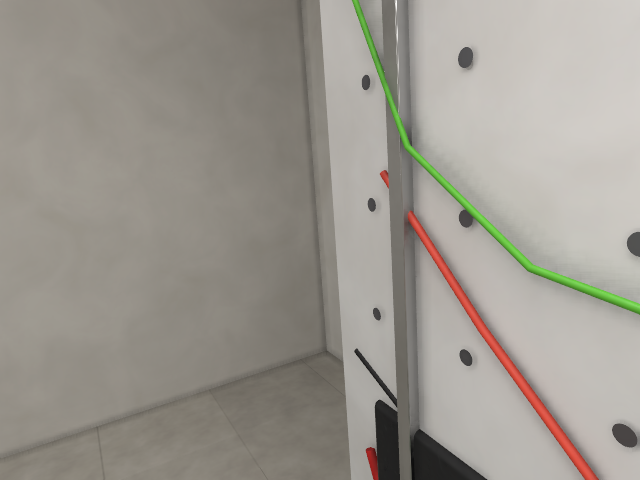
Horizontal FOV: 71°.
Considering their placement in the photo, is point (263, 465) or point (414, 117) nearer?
point (414, 117)

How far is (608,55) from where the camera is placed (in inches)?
20.30

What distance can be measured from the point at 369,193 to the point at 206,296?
5.838 feet

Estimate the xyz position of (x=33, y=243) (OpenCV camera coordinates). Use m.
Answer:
(-1.326, 0.016, 2.078)

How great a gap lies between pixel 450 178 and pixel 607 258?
27.5cm

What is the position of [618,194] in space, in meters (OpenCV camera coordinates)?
(0.354, -0.054, 0.532)

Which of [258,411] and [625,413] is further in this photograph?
[258,411]

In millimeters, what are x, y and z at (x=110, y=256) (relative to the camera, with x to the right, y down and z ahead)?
(-1050, 83, 2249)

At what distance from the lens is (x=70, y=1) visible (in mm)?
2005

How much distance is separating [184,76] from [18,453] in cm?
202.4

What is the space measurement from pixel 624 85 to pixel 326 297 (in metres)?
2.452

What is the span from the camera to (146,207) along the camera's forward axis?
2.298m

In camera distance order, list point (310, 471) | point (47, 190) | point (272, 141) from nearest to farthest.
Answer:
1. point (310, 471)
2. point (47, 190)
3. point (272, 141)

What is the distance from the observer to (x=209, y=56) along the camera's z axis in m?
2.337

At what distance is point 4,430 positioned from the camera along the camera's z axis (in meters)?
2.137

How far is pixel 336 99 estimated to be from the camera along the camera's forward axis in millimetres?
1018

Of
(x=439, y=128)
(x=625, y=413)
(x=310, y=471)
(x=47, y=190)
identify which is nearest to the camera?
(x=625, y=413)

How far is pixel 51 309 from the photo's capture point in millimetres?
2156

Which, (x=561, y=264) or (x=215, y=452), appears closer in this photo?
(x=561, y=264)

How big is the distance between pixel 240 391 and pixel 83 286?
1.023 m

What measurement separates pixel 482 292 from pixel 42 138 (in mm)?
2072

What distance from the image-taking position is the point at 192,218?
242.3 cm

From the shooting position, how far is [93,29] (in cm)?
206.4
